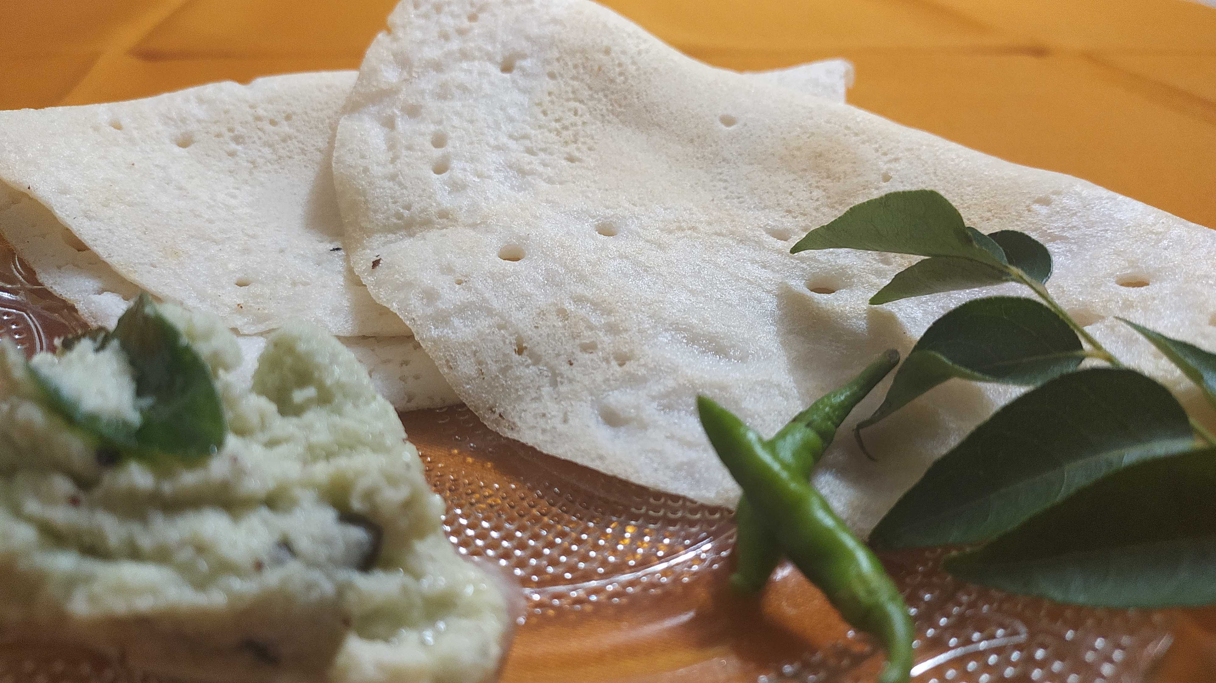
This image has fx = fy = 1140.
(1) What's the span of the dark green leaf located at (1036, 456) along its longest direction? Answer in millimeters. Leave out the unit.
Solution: 48
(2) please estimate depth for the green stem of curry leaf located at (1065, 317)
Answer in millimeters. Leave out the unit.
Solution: 177
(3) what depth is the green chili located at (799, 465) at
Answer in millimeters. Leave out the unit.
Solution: 179
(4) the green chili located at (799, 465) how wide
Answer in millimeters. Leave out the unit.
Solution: 9
